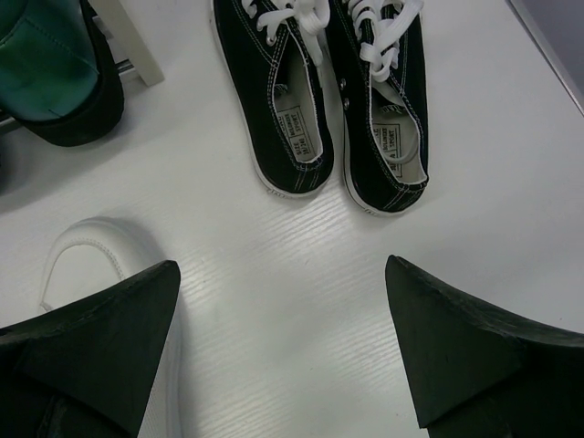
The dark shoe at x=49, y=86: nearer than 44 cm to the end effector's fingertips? yes
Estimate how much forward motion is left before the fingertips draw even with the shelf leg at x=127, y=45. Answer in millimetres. About 187 mm.
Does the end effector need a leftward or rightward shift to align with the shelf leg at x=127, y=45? The shelf leg at x=127, y=45? left.
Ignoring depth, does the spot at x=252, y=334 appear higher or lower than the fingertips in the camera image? In the camera image, the spot at x=252, y=334 appears lower than the fingertips.
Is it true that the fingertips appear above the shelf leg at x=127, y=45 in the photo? No.
